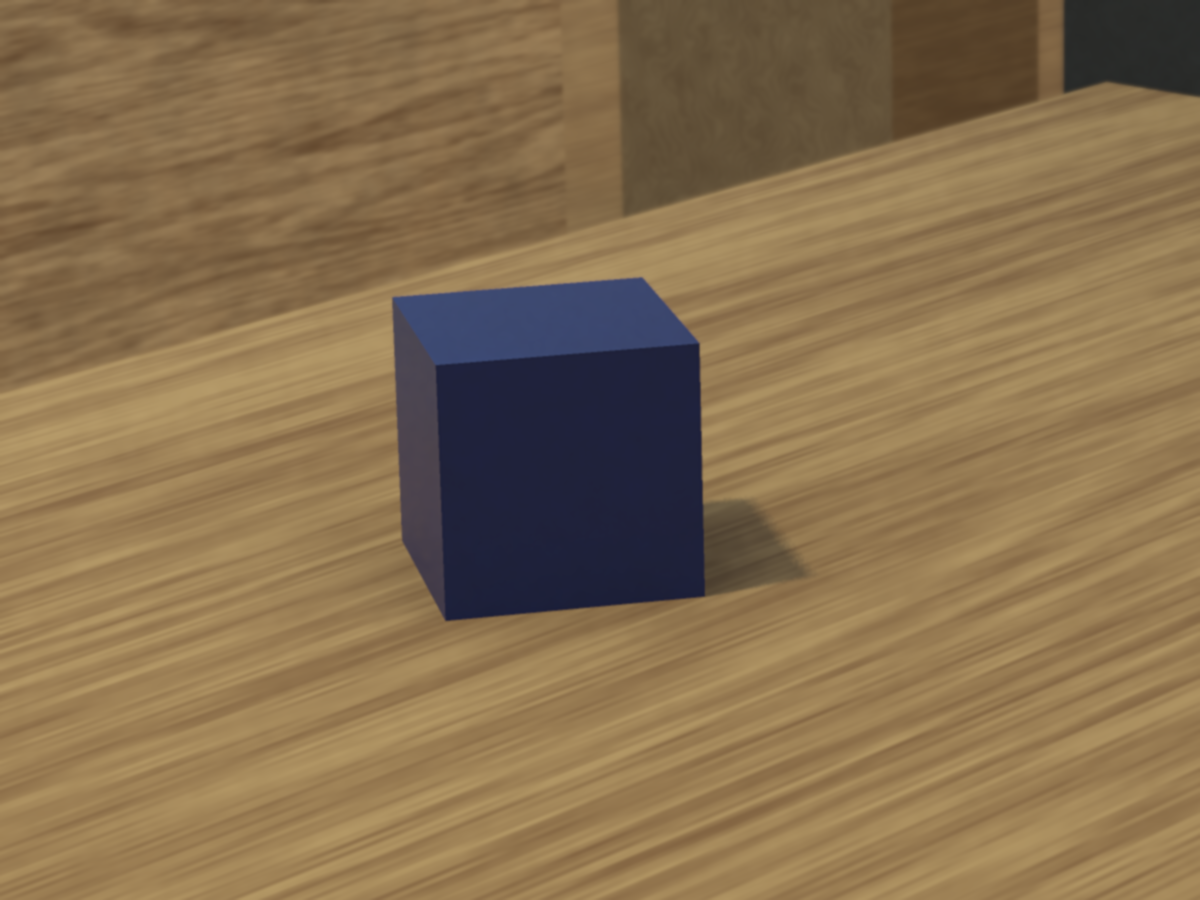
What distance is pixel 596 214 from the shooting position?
3530mm

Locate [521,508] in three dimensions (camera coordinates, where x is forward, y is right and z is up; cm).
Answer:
(63.1, -1.1, -0.8)

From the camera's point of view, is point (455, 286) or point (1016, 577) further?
point (455, 286)

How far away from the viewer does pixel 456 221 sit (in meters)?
1.901

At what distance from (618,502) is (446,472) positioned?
0.084 ft

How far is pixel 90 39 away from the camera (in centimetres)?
173.5

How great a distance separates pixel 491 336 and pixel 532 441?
0.018 metres

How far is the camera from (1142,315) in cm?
77.9

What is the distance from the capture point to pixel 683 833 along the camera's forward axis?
1.819 feet

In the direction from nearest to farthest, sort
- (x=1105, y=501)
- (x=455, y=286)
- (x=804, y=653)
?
1. (x=804, y=653)
2. (x=1105, y=501)
3. (x=455, y=286)

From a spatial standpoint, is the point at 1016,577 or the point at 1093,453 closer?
the point at 1016,577

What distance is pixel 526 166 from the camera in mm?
1926

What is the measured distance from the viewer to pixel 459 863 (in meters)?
0.547

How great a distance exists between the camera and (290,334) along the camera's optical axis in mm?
782

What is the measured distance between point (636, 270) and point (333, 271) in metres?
1.044

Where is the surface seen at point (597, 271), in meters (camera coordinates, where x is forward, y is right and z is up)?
(0.817, 0.000, 0.033)

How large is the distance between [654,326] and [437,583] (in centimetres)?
4.8
